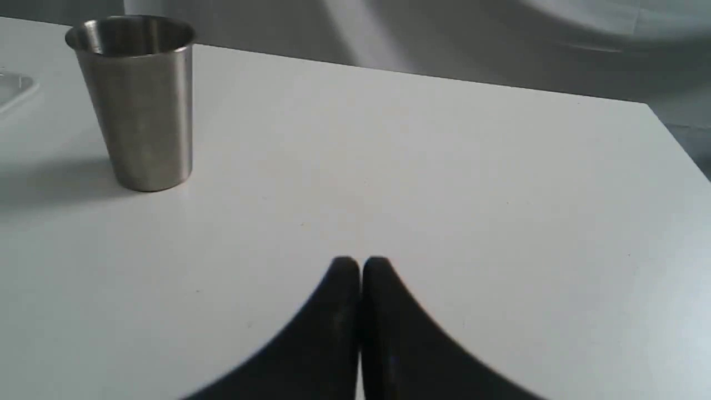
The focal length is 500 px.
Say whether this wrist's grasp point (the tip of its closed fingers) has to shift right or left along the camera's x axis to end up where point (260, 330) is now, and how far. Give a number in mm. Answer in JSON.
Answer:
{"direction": "left", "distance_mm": 61}

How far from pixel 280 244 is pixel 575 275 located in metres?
0.227

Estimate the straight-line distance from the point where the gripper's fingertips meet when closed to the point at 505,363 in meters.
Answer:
0.224

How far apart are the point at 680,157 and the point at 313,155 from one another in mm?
427

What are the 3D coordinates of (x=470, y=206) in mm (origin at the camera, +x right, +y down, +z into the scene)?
(101, 17, 442)

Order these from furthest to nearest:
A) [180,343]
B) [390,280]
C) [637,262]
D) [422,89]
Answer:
[422,89] > [637,262] > [180,343] > [390,280]

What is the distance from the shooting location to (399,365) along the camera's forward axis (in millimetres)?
70

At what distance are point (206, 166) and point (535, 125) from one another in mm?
385

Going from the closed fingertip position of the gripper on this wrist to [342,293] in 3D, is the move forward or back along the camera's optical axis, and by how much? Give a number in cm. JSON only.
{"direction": "back", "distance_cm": 2.5}

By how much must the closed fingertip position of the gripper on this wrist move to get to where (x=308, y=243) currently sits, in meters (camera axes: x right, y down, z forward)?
(-0.039, 0.016, 0.256)

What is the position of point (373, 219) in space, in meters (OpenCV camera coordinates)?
(0.015, 0.026, 0.411)

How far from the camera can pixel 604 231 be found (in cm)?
43.9

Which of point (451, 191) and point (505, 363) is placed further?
point (451, 191)

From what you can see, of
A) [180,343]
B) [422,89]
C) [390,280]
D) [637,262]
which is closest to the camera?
[390,280]

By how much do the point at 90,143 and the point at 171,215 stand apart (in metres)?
0.129

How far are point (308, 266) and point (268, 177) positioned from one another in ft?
0.377

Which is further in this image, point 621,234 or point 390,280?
point 621,234

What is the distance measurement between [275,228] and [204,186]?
0.078m

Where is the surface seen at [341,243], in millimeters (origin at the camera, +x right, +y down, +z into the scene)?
(-11, 43, 381)

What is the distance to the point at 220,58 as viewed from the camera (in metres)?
0.641

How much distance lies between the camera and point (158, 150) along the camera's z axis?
380 mm

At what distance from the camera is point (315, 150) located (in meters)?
0.487

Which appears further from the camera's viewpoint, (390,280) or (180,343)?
(180,343)

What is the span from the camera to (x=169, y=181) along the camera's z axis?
403 mm

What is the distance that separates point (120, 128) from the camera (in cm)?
36.1

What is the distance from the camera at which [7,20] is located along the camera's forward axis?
2.110 feet

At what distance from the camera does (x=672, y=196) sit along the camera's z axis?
0.503 metres
